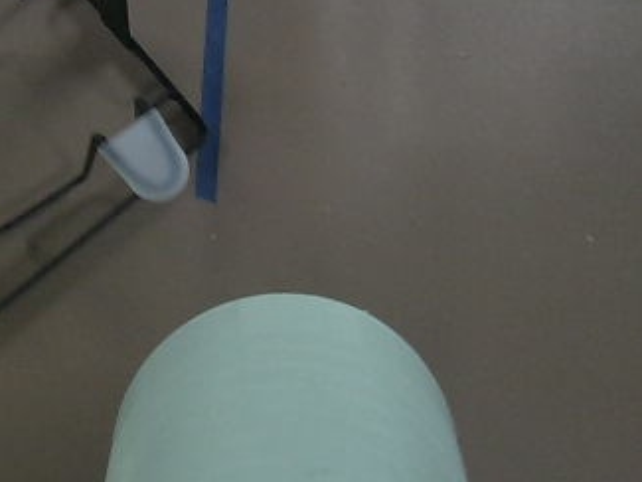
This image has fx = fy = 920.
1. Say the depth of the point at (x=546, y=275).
About 17.8 inches.
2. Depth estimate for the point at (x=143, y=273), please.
About 16.2 inches.
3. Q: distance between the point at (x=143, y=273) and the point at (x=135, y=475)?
About 10.8 inches.
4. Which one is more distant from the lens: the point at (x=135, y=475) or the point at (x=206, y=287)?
The point at (x=206, y=287).
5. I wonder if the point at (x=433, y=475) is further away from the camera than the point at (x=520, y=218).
No.
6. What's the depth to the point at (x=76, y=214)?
About 16.0 inches.
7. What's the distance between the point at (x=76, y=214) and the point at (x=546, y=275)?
About 8.8 inches.
